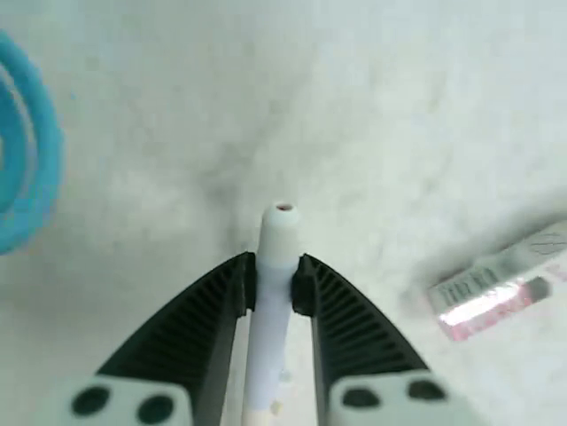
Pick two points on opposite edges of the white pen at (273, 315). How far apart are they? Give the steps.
Real size ≈ 1.3 cm
Opposite edges: (252, 312), (290, 318)
Size in pixels = √((290 − 252)² + (318 − 312)²) = 38 px
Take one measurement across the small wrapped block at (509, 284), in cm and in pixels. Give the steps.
Real size ≈ 2.3 cm
Opposite edges: (493, 254), (522, 309)
Size in pixels = √((522 − 493)² + (309 − 254)²) = 62 px
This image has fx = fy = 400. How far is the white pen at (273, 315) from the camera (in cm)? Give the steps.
Depth = focal length × real size ÷ size in pixels = 400 × 1.3 ÷ 38 = 13.7 cm
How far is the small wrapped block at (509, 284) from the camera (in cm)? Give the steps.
Depth = focal length × real size ÷ size in pixels = 400 × 2.3 ÷ 62 = 14.8 cm
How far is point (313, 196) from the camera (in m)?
0.151
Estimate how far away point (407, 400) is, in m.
0.073
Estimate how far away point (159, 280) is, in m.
0.166
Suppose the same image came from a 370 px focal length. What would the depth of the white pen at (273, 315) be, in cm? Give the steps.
Depth = focal length × real size ÷ size in pixels = 370 × 1.3 ÷ 38 = 12.7 cm
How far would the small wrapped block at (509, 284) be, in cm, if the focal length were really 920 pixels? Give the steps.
Depth = focal length × real size ÷ size in pixels = 920 × 2.3 ÷ 62 = 34.1 cm
